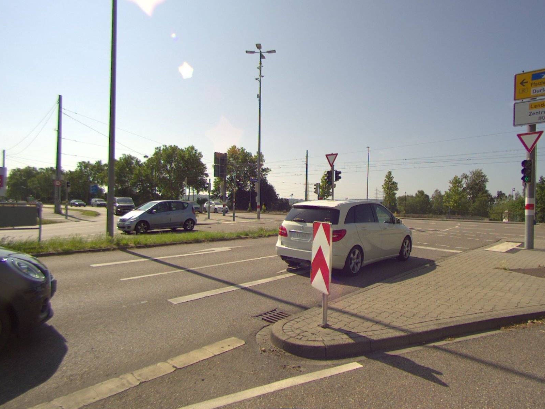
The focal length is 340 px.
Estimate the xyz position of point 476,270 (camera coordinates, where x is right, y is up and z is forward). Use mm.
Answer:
(4252, -1329, 6796)

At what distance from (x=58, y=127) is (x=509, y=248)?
40562 millimetres

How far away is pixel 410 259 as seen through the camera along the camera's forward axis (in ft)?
28.4

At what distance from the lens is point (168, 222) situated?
17.3 m

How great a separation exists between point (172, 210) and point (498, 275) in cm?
1473

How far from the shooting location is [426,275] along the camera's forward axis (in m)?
6.30

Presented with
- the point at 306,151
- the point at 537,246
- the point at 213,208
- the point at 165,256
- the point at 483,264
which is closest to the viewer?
the point at 483,264

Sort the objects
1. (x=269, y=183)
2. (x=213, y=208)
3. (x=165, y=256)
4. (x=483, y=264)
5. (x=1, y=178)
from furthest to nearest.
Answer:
(x=269, y=183) → (x=1, y=178) → (x=213, y=208) → (x=165, y=256) → (x=483, y=264)

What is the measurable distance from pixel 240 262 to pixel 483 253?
6798 millimetres

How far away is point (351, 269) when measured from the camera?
22.3 feet

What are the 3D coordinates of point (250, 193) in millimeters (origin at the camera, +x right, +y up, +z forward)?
(-5045, 2342, 77178)

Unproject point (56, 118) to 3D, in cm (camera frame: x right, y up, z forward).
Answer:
(-2249, 857, 3611)

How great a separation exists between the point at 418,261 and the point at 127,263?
22.8 ft

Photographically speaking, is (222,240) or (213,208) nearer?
(222,240)

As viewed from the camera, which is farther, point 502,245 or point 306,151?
point 306,151

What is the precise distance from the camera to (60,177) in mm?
36600

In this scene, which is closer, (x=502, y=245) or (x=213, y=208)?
(x=502, y=245)

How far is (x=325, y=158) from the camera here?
18901 mm

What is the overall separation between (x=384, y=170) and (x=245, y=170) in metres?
31.4

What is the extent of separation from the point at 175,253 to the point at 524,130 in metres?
12.8

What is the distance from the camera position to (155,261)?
7.83 m

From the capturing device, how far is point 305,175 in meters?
68.4

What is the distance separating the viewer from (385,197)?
2375 inches
